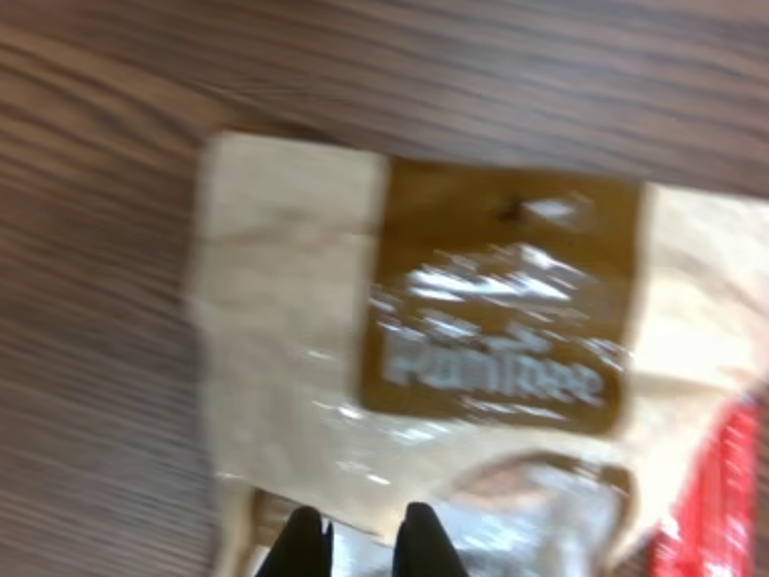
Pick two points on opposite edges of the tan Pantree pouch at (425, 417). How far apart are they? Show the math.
Real size ~ 14.0 cm
Edge pixels: (204, 391), (697, 449)
Size in the image = sqrt((697 - 204)**2 + (449 - 391)**2) = 496 px
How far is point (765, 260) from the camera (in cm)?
17.2
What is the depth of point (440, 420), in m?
0.165
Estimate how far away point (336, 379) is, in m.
0.164
